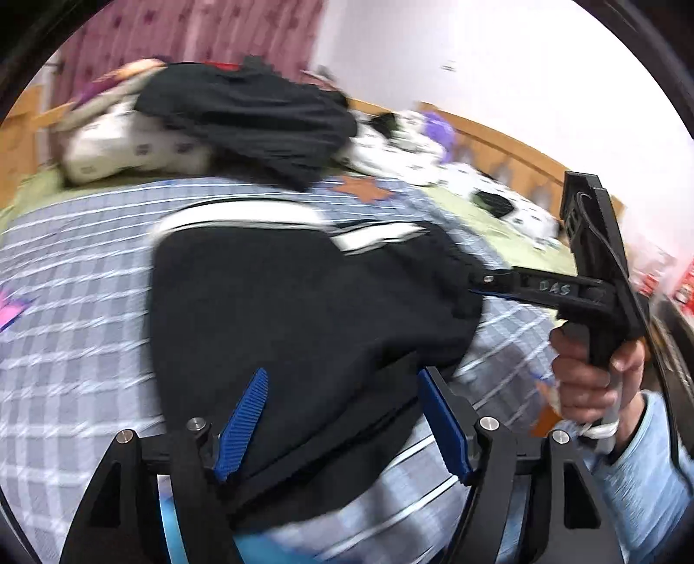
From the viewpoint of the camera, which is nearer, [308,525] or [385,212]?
[308,525]

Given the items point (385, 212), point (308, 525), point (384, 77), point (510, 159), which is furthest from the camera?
point (384, 77)

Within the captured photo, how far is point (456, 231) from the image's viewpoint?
1.716ft

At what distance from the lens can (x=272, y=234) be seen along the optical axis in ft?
0.820

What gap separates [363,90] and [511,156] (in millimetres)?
1318

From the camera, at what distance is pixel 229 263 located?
213mm

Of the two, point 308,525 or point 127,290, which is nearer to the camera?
point 308,525

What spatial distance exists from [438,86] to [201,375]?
6.046 ft

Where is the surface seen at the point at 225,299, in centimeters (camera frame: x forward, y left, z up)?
(19.1, 9.0, 0.2)

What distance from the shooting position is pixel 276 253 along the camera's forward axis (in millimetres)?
238

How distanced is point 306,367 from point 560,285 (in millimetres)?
181

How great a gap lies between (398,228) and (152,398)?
344 mm

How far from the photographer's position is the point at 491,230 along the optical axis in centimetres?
70.7

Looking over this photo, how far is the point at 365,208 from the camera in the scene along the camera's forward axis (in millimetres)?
525

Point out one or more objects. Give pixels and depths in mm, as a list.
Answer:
- black pants [295,313]: 202 mm

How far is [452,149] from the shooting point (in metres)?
1.245

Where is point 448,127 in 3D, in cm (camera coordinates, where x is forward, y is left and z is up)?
(117.9, -59.2, 96.9)

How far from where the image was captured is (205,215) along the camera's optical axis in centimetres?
23.7
